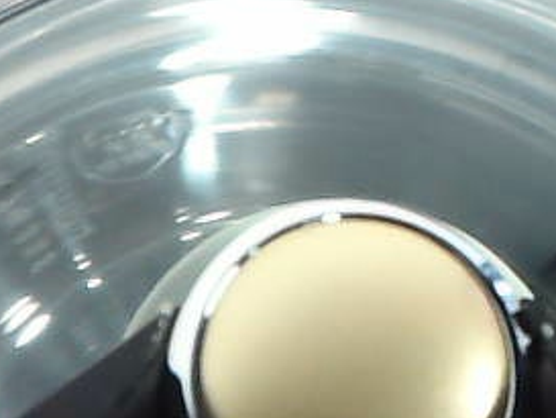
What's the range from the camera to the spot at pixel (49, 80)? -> About 20.1 centimeters
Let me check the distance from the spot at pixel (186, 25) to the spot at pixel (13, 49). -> About 3.6 centimeters
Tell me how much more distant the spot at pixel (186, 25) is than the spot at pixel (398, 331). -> About 8.0 centimeters
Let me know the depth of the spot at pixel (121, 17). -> About 20.2 centimeters
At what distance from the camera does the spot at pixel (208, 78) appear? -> About 20.5 centimeters
